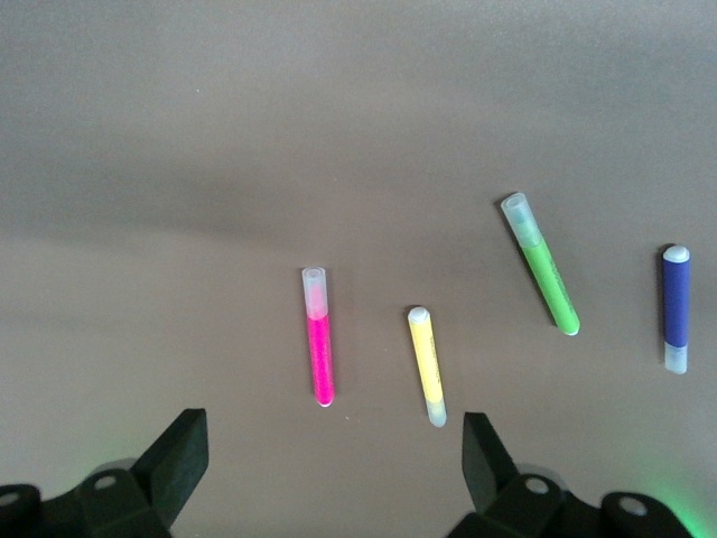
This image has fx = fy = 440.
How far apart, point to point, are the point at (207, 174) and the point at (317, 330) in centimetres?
About 13.0 cm.
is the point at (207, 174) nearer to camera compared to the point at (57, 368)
Yes.
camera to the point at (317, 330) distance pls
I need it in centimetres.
About 31.4 cm.
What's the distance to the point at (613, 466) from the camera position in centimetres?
About 46.3 cm.
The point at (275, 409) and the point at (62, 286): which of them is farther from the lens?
The point at (275, 409).
